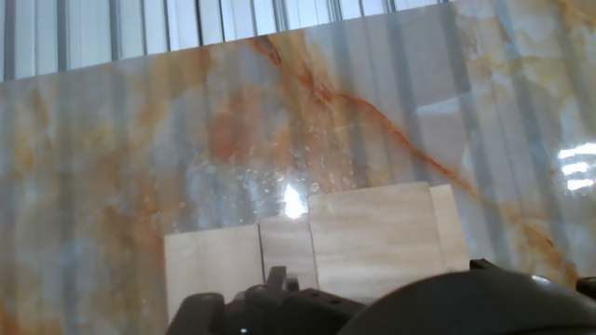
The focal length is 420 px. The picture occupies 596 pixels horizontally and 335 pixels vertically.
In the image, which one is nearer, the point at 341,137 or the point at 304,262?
the point at 304,262

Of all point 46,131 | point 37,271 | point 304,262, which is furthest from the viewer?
point 46,131

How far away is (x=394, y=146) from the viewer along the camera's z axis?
0.328m

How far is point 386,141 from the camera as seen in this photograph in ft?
1.077

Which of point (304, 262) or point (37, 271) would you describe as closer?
point (304, 262)

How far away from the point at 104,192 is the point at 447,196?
0.250 meters

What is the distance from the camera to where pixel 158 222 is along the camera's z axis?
319mm

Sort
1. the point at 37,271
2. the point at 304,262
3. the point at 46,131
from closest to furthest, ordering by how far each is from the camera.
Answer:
1. the point at 304,262
2. the point at 37,271
3. the point at 46,131

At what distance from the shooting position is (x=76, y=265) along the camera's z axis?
315 mm

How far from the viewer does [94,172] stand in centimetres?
32.8

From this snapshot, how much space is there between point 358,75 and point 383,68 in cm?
2.1

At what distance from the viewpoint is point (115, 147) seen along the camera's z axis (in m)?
0.332

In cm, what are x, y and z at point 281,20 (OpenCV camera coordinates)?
(-1.9, -12.4, 35.2)

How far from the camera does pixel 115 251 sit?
31.6 cm

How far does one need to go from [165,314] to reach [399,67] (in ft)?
0.855

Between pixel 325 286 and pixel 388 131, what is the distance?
167 mm

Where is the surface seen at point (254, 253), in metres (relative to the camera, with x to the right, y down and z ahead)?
(-0.030, 0.051, 0.257)

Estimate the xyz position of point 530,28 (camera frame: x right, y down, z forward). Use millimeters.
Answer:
(185, -115, 345)

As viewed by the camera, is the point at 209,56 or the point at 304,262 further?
the point at 209,56

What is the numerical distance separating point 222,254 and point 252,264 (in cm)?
2.0

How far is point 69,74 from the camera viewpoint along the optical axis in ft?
1.133

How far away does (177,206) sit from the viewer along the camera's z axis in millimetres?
322

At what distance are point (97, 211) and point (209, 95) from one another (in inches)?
4.87
